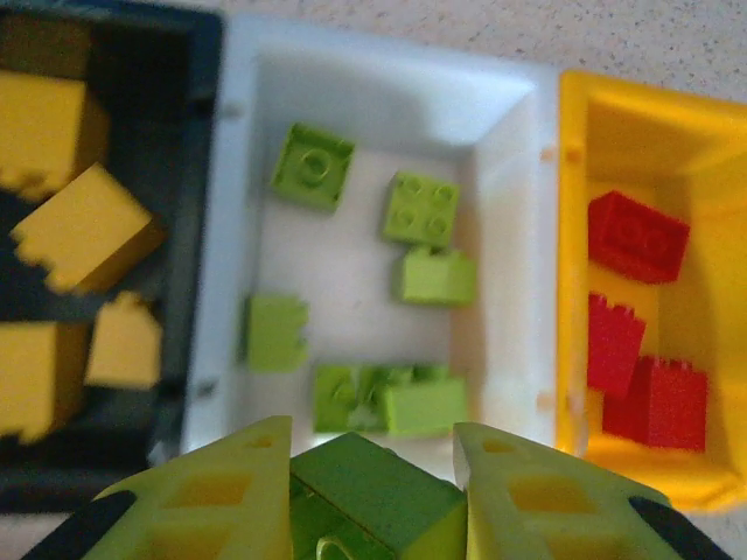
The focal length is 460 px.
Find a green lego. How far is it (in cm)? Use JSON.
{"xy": [276, 344], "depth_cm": 18.4}
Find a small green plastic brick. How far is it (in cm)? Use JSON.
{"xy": [315, 158], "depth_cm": 20.7}
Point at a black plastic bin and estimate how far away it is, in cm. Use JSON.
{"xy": [154, 61], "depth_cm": 16.3}
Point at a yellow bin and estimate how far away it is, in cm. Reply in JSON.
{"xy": [668, 148], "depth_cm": 20.7}
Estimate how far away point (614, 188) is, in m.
0.25
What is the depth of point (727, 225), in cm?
21.6
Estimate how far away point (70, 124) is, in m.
0.18
